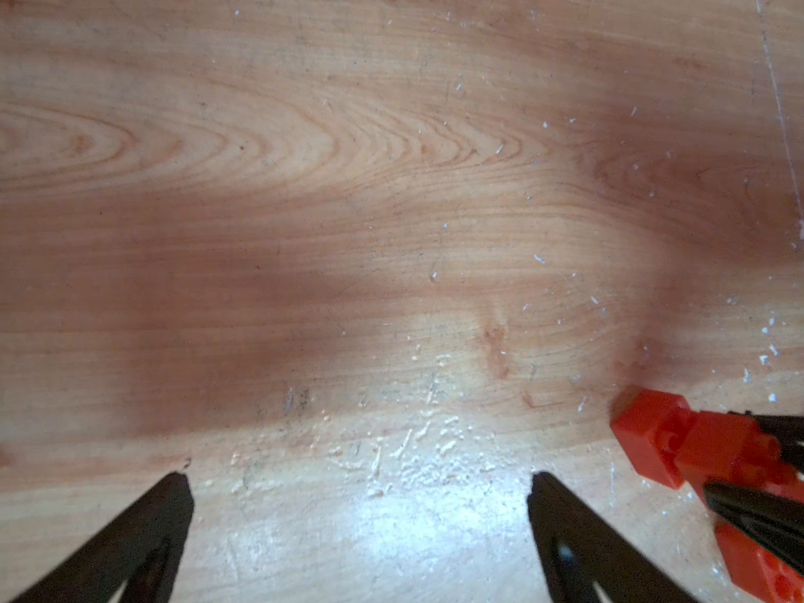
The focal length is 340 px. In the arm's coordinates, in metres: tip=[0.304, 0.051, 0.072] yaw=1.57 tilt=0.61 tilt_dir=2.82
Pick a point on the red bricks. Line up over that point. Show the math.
Red bricks: at (689, 445)
Where the gripper would land: (328, 435)
Error right in the picture ≈ 0.166 m
Error up in the picture ≈ -0.008 m
Picture right, in the arm's axes = (cos(yaw), sin(yaw)) = (cos(1.57), sin(1.57)) = (0.001, 1.000)
Picture up, in the arm's axes = (-sin(yaw), cos(yaw)) = (-1.000, 0.001)
Move = error right × picture right + error up × picture up = 0.166 × (0.001, 1.000) + (-0.008) × (-1.000, 0.001) = (0.008, 0.166) m
Target = tip + move = (0.304, 0.051) + (0.008, 0.166) = (0.312, 0.217) m
Length of the move = √(0.008² + 0.166²) = 0.166 m
Lined up before moving (within 0.02 m)? 0.166 ≥ 0.02, so no
